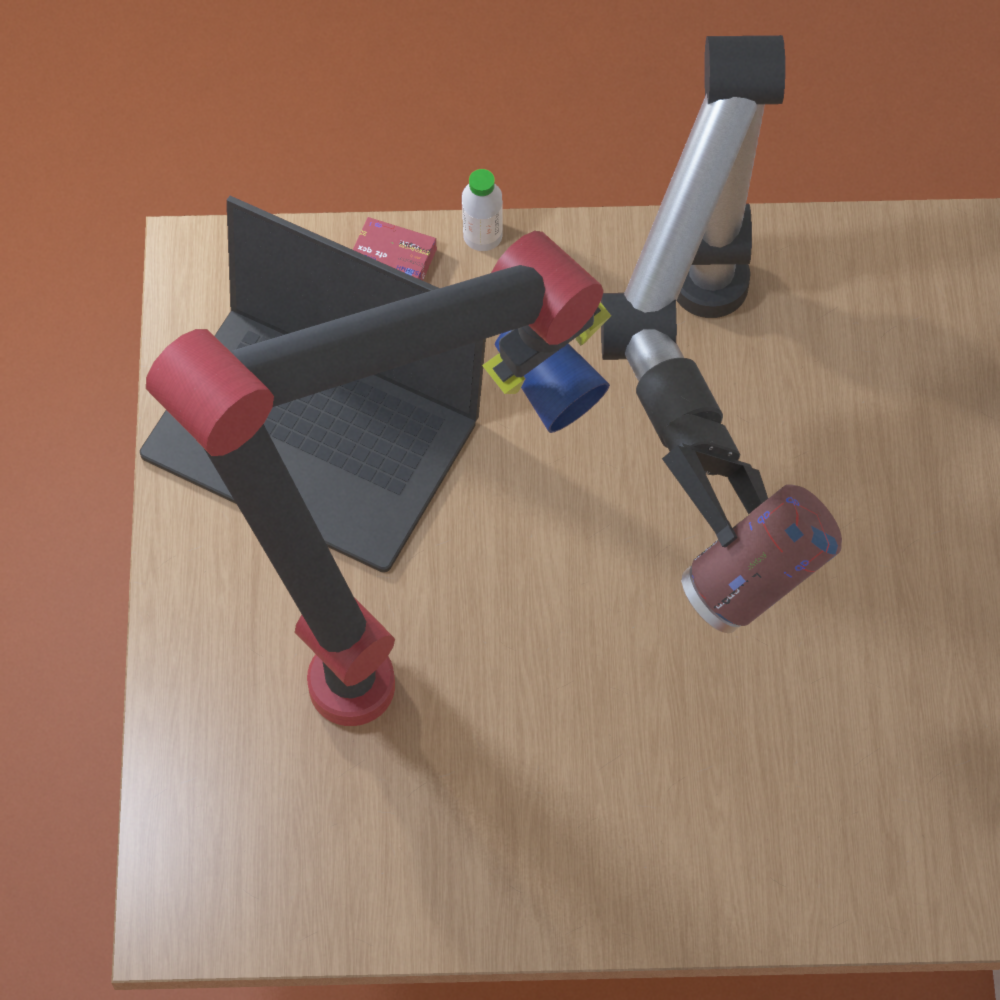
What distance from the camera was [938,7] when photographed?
419.2 centimetres

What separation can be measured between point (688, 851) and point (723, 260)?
689mm

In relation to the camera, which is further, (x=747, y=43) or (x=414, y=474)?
(x=414, y=474)

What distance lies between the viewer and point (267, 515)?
7.897 feet

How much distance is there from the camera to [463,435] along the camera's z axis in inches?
121.19

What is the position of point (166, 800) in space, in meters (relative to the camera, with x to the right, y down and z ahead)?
(-0.363, 0.327, 2.889)

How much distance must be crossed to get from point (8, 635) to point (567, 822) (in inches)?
44.83

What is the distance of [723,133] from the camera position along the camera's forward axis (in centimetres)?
270.4

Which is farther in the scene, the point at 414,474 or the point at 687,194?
the point at 414,474

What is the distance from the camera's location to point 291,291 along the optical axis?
3.066 m

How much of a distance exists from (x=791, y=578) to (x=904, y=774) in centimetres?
39.4

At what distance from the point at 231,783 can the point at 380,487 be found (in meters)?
0.390

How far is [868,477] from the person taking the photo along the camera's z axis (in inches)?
120.63

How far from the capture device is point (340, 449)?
10.071 feet

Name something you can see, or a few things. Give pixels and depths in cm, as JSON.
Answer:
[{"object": "box", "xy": [397, 247], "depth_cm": 317.7}, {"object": "jar", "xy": [762, 559], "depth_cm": 260.4}]

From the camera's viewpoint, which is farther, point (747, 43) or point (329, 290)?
point (329, 290)

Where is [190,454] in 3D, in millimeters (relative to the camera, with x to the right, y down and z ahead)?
(-358, -53, 3069)

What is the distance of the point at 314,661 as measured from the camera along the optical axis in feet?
9.596
